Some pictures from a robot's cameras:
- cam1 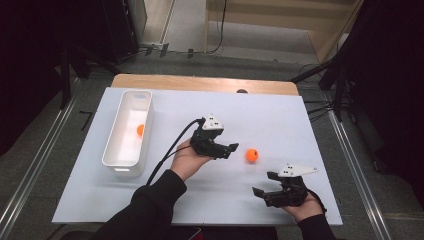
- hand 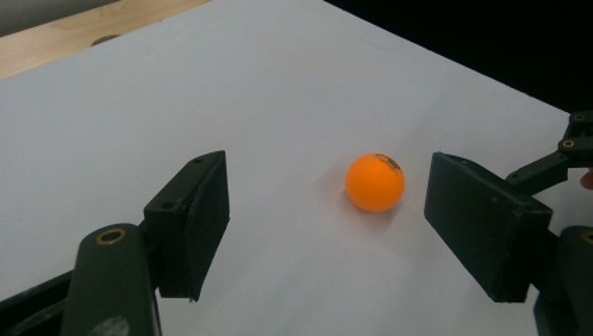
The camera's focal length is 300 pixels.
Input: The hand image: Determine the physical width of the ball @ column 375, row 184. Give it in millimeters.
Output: 38
